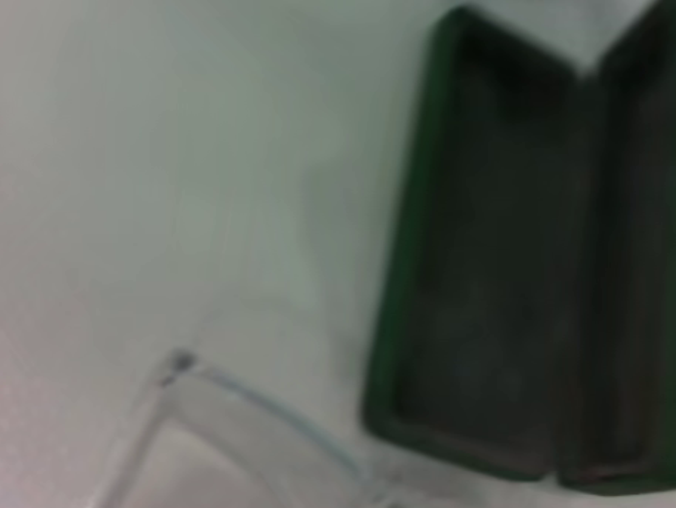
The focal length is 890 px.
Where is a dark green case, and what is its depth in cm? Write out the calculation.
Position in the image: (543, 322)
Edges: (534, 479), (541, 50)
Span in pixels = sqrt((541 - 534)^2 + (479 - 50)^2) = 429 px
Real span: about 15.9 cm
Distance from the camera = focal length * real span / span in pixels = 890 * 15.9 / 429 = 33.0 cm
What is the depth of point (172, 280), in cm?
26.1
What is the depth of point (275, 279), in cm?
27.9
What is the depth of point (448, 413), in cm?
29.4
